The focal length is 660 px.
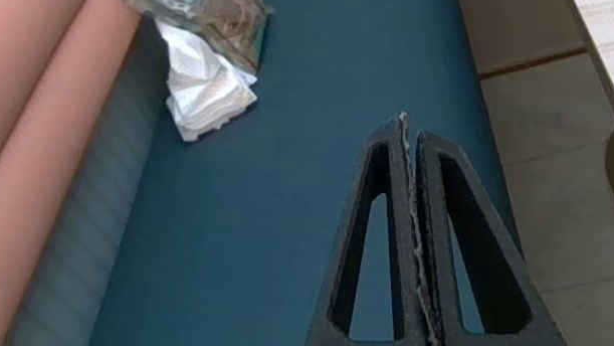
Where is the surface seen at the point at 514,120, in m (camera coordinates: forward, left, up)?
(1.530, -0.500, 0.129)

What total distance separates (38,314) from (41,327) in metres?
0.016

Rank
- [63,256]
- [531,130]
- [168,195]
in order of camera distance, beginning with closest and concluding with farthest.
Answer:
[63,256] → [168,195] → [531,130]

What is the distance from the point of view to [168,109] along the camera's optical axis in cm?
119.3

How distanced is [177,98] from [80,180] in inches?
9.55

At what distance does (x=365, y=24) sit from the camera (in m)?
1.151

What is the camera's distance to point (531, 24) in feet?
5.318

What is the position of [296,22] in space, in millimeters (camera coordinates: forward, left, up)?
(1249, 17, 291)

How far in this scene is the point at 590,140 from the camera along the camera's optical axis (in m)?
1.390

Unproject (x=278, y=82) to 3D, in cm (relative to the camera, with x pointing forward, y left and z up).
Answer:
(111.9, 4.6, 15.6)

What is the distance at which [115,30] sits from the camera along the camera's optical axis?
1.003m

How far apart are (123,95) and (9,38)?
29.9cm

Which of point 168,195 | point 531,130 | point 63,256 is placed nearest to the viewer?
point 63,256

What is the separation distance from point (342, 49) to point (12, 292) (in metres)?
0.658

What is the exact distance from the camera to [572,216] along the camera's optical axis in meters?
1.273

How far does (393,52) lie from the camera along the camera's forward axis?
41.60 inches

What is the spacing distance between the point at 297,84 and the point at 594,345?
2.194 feet

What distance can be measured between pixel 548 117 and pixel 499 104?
0.135 metres

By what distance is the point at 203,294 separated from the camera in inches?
32.66

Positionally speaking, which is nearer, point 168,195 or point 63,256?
point 63,256

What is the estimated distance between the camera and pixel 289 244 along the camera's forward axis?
2.736 ft

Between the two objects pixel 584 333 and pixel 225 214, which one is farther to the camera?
pixel 584 333
